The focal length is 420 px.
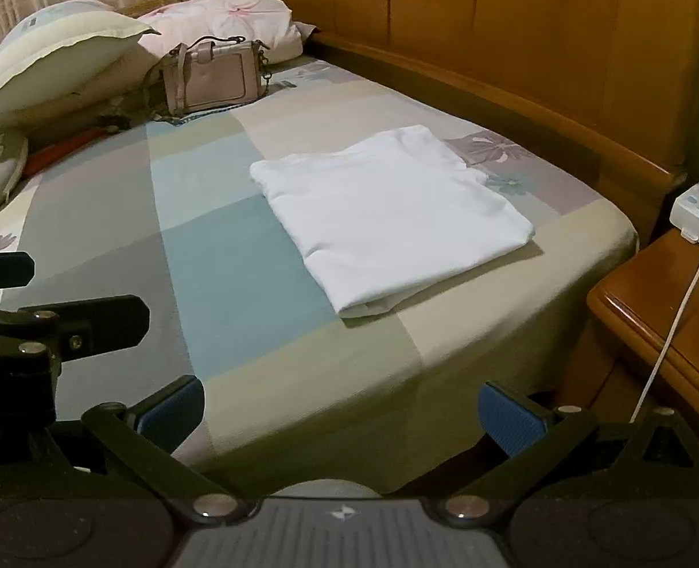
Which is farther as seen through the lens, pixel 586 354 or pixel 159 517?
pixel 586 354

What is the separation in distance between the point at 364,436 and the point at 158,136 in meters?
0.67

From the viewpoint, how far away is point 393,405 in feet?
1.07

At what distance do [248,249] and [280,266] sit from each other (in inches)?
1.87

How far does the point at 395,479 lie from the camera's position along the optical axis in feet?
1.29

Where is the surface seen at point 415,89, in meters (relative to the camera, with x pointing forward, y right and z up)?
(0.735, 0.125, 0.363)

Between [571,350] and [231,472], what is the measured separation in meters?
0.36

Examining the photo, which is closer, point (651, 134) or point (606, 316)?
point (606, 316)

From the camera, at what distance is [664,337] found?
267 millimetres

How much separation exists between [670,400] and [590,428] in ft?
0.94

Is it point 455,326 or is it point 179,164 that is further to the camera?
point 179,164

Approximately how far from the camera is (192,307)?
14.77 inches

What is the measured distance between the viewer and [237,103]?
2.621 feet

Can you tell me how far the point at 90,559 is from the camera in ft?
0.13

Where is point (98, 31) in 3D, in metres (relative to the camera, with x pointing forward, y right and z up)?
(0.622, -0.488, 0.495)

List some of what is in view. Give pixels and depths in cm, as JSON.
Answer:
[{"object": "folded white garment", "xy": [392, 216], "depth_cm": 40.5}]

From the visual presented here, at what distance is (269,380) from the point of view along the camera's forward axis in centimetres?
31.3

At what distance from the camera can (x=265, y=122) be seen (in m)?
0.70
